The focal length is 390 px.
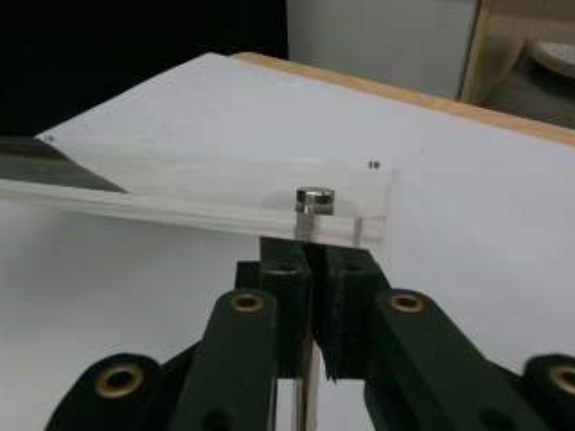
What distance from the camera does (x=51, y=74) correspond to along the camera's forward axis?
75.1 centimetres

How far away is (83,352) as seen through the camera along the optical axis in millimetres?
206

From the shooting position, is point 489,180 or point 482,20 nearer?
point 489,180

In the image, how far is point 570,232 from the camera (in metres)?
0.240

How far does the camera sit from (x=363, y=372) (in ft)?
0.260

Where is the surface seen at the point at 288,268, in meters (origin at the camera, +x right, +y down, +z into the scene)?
(0.000, 0.011, 0.081)

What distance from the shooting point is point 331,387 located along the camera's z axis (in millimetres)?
183

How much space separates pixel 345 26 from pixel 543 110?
73.8 centimetres

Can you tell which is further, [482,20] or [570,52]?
[570,52]

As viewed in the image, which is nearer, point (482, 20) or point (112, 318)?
point (112, 318)

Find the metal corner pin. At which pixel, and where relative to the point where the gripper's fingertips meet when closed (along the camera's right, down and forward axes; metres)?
(315, 200), offset (0.003, -0.010, -0.021)

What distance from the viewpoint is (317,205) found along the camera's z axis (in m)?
0.091

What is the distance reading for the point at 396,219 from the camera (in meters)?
0.259

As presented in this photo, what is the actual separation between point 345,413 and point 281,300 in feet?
0.399

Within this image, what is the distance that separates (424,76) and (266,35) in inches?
21.19

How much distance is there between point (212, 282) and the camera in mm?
234

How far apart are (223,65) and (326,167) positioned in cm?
25.4

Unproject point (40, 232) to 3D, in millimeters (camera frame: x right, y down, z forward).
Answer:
(-184, 13, 281)
